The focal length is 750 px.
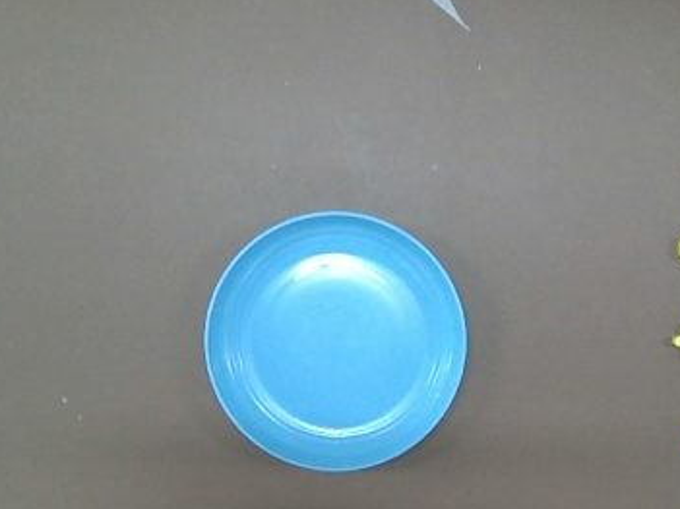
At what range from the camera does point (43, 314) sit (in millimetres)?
604

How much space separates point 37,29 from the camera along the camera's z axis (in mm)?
610

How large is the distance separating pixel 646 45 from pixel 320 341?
13.65 inches

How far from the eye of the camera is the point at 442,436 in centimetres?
58.5

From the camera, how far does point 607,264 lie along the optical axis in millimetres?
583

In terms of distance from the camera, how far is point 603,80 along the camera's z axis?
58.7 centimetres

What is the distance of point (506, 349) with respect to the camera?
1.919 ft

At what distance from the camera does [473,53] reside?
1.946 feet

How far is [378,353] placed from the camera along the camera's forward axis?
58.2cm

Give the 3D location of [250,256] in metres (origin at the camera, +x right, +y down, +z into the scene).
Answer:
(-0.066, 0.002, 0.578)

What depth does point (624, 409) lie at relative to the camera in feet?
1.898

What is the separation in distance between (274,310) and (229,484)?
14.4cm

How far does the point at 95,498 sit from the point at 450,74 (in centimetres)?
43.6

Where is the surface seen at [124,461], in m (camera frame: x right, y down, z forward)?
(-0.169, 0.165, 0.597)

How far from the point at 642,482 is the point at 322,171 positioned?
357 mm

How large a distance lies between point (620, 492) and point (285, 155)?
379 mm

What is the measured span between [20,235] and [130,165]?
0.335 ft

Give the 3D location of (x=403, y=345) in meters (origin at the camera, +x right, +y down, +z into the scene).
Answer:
(0.051, 0.071, 0.581)
